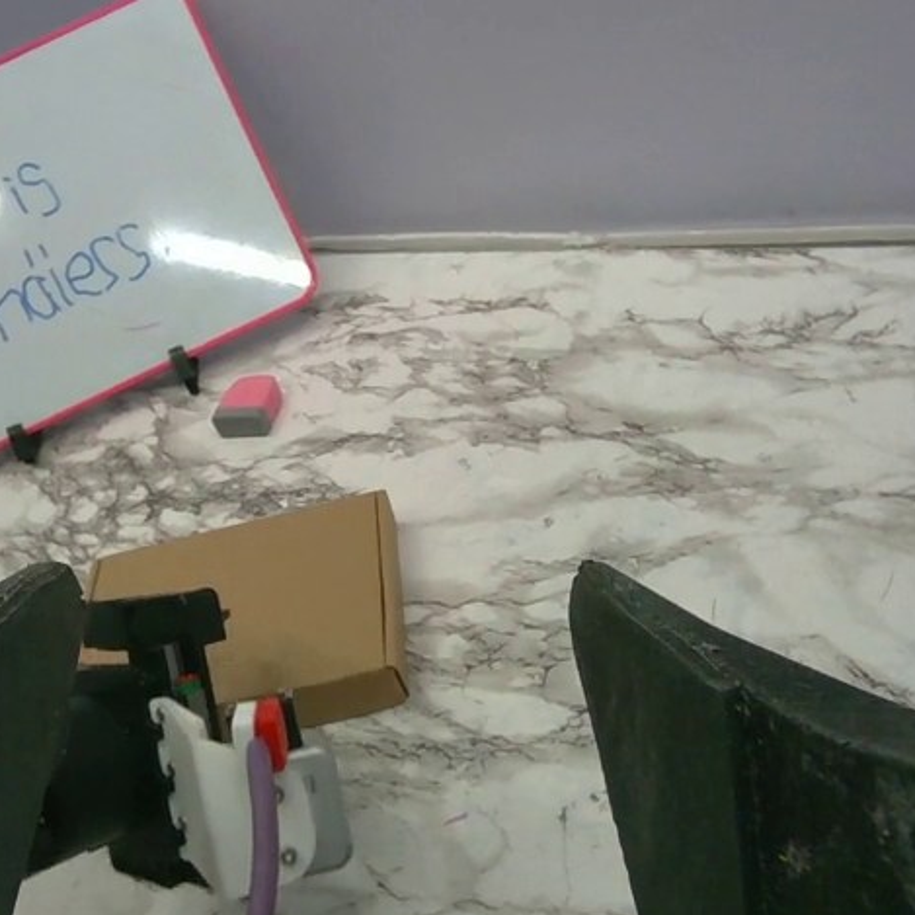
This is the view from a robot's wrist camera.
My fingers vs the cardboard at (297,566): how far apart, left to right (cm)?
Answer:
2.7 cm left
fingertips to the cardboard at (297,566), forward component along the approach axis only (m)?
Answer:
0.198 m
